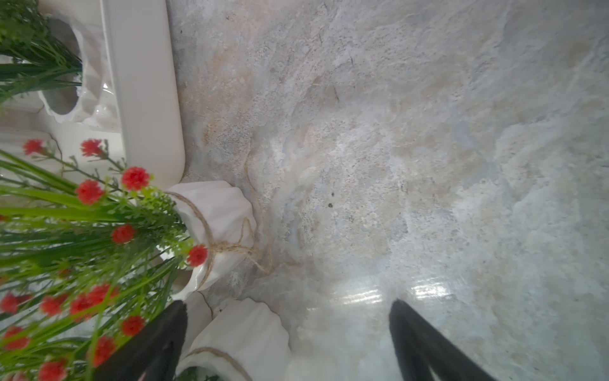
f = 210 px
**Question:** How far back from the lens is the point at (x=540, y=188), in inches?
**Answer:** The camera is 6.4 in from the point at (x=540, y=188).

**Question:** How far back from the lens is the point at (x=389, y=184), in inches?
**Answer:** The camera is 7.7 in from the point at (x=389, y=184).

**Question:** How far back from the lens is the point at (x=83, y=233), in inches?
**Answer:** The camera is 4.7 in from the point at (x=83, y=233).

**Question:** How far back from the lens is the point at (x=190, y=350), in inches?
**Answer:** The camera is 7.8 in from the point at (x=190, y=350).

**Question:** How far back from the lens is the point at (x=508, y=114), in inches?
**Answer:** The camera is 6.4 in from the point at (x=508, y=114).

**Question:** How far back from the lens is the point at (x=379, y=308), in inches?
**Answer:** The camera is 8.3 in from the point at (x=379, y=308).

